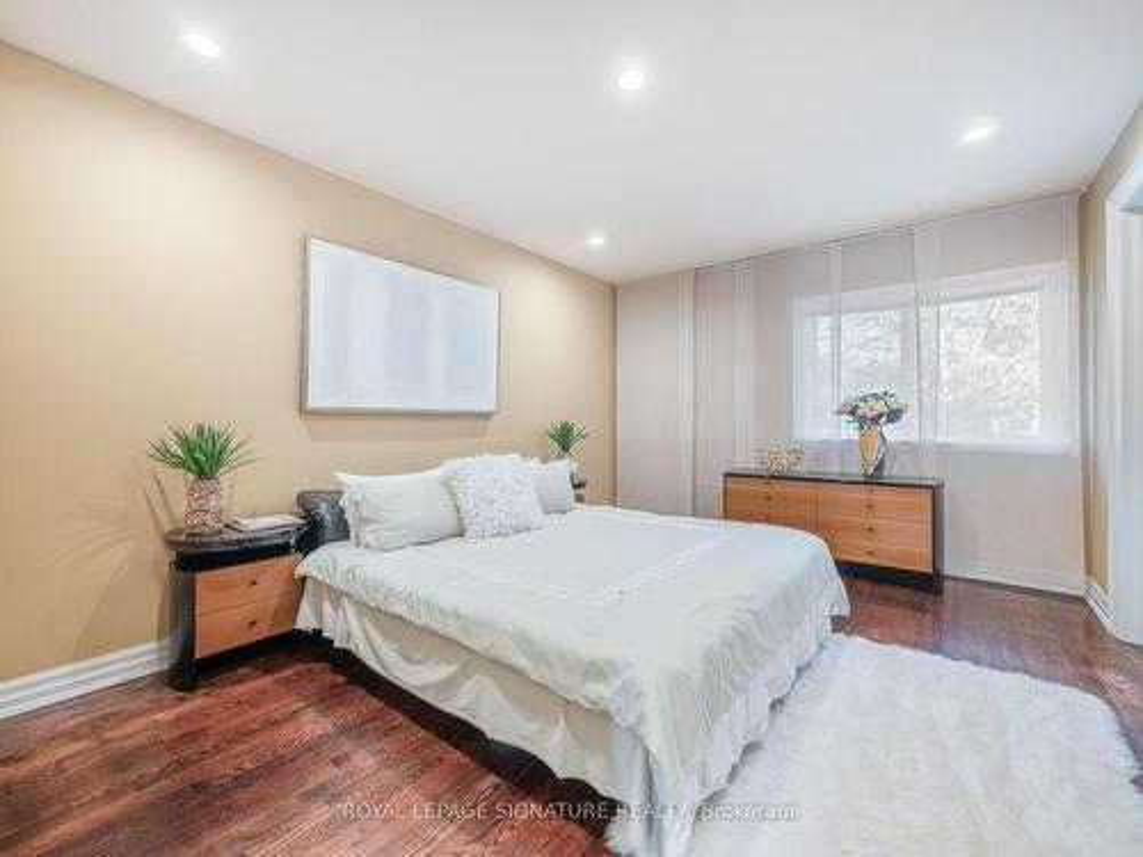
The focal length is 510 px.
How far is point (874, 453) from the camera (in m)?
3.75
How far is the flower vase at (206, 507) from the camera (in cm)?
234.4
